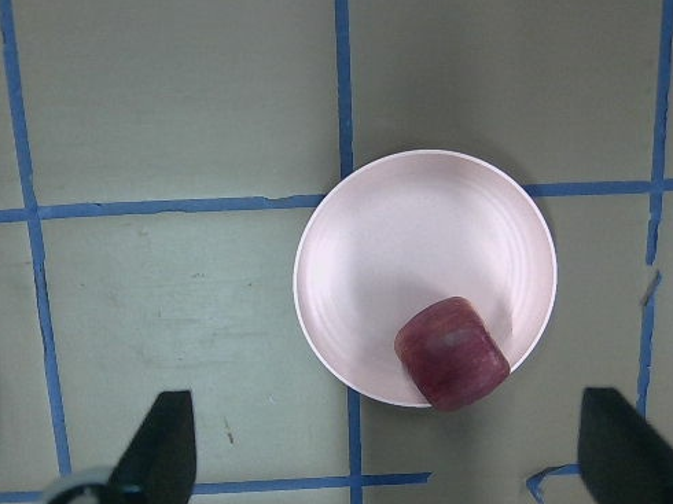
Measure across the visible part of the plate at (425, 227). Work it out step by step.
Real size ≈ 19.5 cm
Opposite edges: (300, 325), (545, 223)
Size in the image = √((545 − 300)² + (325 − 223)²) = 265 px
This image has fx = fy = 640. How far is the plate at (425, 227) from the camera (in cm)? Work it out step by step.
Distance from the camera = focal length × real size / size in the image = 640 × 19.5 / 265 = 47.1 cm
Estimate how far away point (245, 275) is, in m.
0.497
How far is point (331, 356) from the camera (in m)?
0.491
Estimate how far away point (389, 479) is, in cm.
53.7
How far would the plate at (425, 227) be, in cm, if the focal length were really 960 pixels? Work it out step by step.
Distance from the camera = focal length × real size / size in the image = 960 × 19.5 / 265 = 70.6 cm
